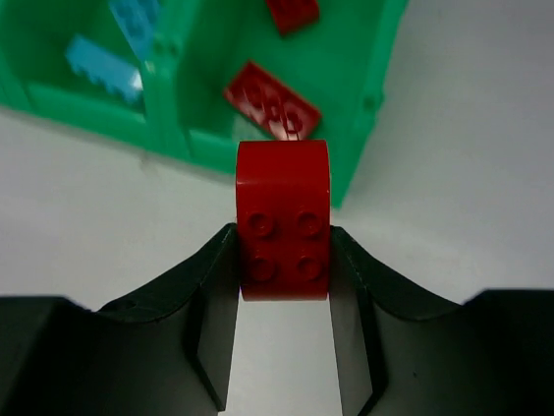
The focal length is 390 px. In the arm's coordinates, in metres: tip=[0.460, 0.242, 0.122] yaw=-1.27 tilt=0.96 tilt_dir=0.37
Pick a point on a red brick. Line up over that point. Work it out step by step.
Red brick: pixel (282, 191)
Spot straight below the gripper: (283, 233)
Offset right in the image ~ 0.002 m
Offset up in the image ~ 0.014 m
Image right, in the arm's axes = (cos(yaw), sin(yaw)) = (cos(-1.27), sin(-1.27)) = (0.296, -0.955)
Image up, in the arm's axes = (-sin(yaw), cos(yaw)) = (0.955, 0.296)
Move = offset right * image right + offset up * image up = 0.002 * (0.296, -0.955) + 0.014 * (0.955, 0.296) = (0.014, 0.002) m
Goal = tip + move = (0.460, 0.242) + (0.014, 0.002) = (0.474, 0.244) m
Length of the move = sqrt(0.014**2 + 0.002**2) = 0.014 m
Lined up before moving (within 0.02 m)? 0.014 < 0.02, so yes
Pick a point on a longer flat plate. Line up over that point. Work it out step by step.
Longer flat plate: pixel (271, 100)
Spot straight below the gripper: (283, 233)
Offset right in the image ~ -0.020 m
Offset up in the image ~ 0.085 m
Image right, in the arm's axes = (cos(yaw), sin(yaw)) = (cos(-1.27), sin(-1.27)) = (0.296, -0.955)
Image up, in the arm's axes = (-sin(yaw), cos(yaw)) = (0.955, 0.296)
Move = offset right * image right + offset up * image up = -0.020 * (0.296, -0.955) + 0.085 * (0.955, 0.296) = (0.075, 0.044) m
Goal = tip + move = (0.460, 0.242) + (0.075, 0.044) = (0.535, 0.286) m
Length of the move = sqrt(0.075**2 + 0.044**2) = 0.087 m
Lined up before moving (within 0.02 m)? 0.087 >= 0.02, so no
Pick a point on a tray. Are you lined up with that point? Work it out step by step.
Tray: pixel (385, 63)
Spot straight below the gripper: (283, 233)
Offset right in the image ~ 0.048 m
Offset up in the image ~ 0.088 m
Image right, in the arm's axes = (cos(yaw), sin(yaw)) = (cos(-1.27), sin(-1.27)) = (0.296, -0.955)
Image up, in the arm's axes = (-sin(yaw), cos(yaw)) = (0.955, 0.296)
Move = offset right * image right + offset up * image up = 0.048 * (0.296, -0.955) + 0.088 * (0.955, 0.296) = (0.098, -0.020) m
Goal = tip + move = (0.460, 0.242) + (0.098, -0.020) = (0.558, 0.222) m
Length of the move = sqrt(0.098**2 + (-0.020)**2) = 0.100 m
Lined up (within 0.02 m)? 0.100 >= 0.02, so no
